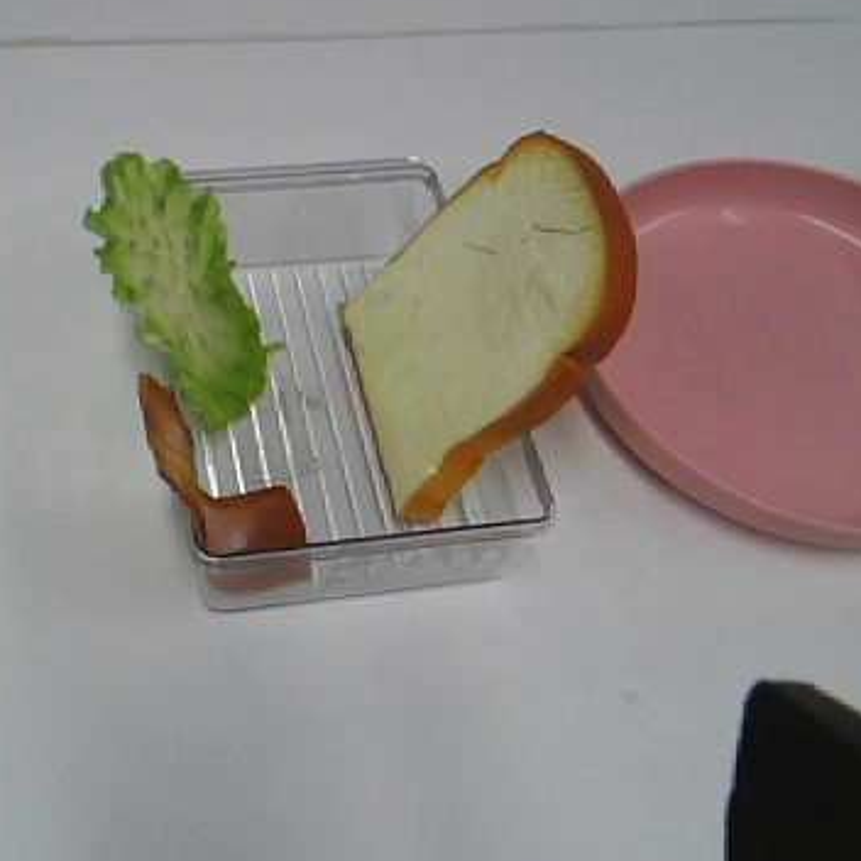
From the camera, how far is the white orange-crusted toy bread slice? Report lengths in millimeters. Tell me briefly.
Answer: Its depth is about 452mm.
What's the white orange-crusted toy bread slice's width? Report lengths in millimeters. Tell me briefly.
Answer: Best guess: 134mm.
